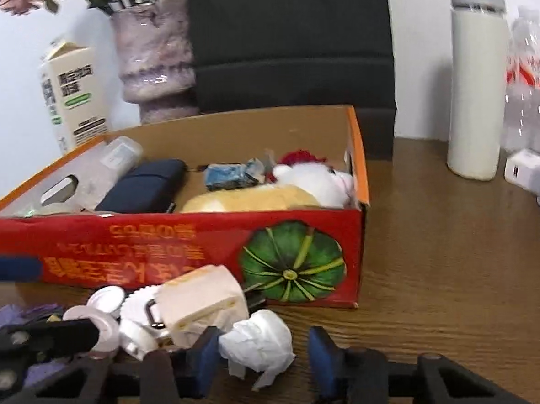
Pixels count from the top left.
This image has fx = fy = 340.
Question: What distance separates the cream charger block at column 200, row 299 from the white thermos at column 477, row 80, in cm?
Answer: Approx. 32.8 cm.

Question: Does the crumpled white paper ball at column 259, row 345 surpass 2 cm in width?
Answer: Yep.

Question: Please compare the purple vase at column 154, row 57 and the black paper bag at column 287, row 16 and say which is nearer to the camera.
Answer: The black paper bag.

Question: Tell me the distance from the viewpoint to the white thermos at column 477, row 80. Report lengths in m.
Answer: Approx. 0.261 m.

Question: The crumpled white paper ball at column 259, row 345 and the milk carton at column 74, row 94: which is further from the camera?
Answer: The milk carton.

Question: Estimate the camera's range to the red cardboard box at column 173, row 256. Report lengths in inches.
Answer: Approx. 7.6 in.

